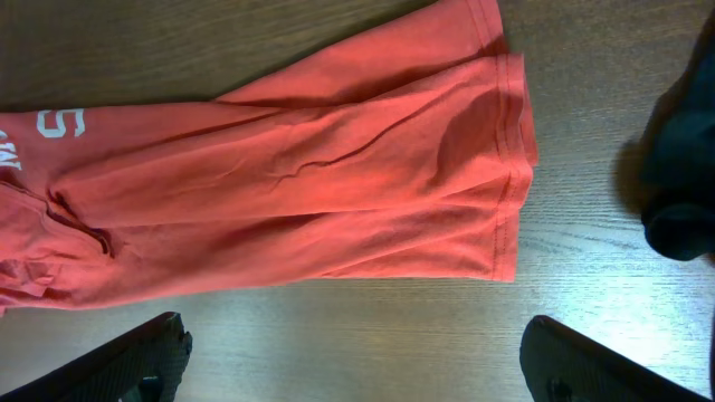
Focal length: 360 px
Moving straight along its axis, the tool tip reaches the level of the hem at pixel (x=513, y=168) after 130 mm.
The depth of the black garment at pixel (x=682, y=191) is 219 mm.
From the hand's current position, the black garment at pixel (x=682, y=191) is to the right.
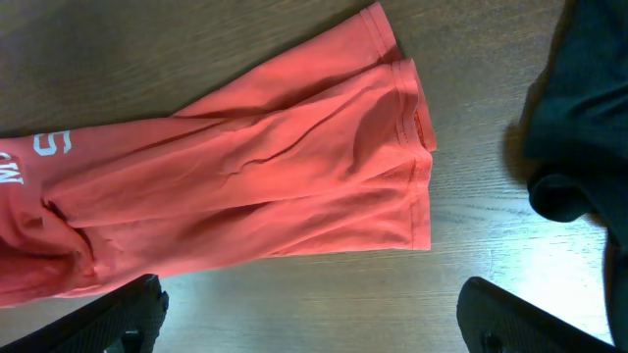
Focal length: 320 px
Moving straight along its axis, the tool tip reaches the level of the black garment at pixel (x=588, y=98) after 141 mm.
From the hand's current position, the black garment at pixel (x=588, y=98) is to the right.
